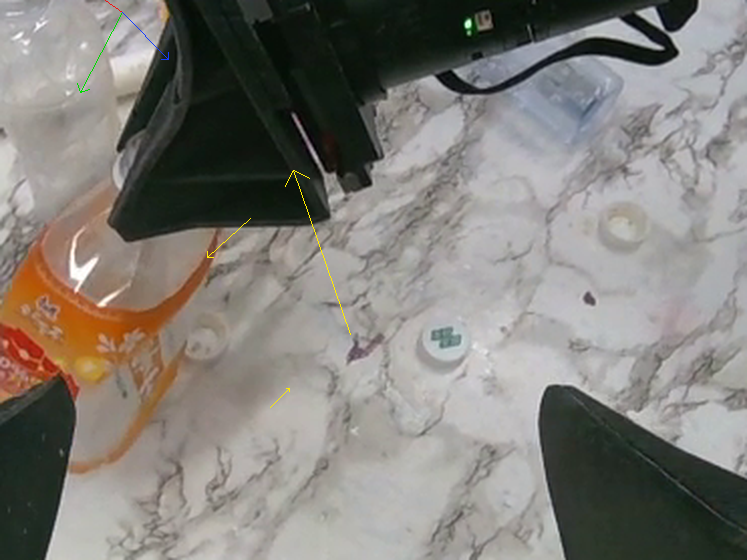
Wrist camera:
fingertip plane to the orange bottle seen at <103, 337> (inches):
4.1
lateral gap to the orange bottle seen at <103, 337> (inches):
left: 3.3
